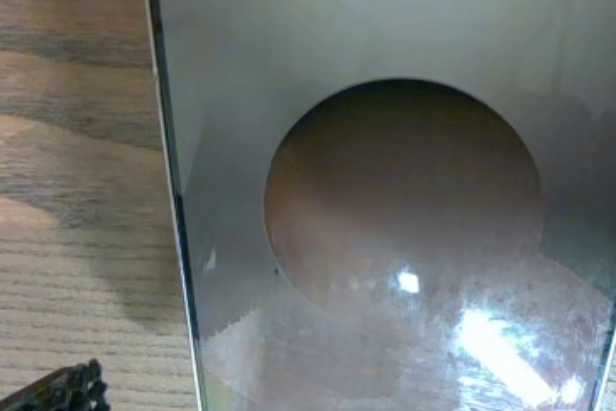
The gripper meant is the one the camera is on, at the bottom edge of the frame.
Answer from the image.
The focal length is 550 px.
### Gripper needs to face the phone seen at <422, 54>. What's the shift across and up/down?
Right: 7 millimetres / up: 56 millimetres.

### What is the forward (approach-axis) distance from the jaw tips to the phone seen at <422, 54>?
17 millimetres.

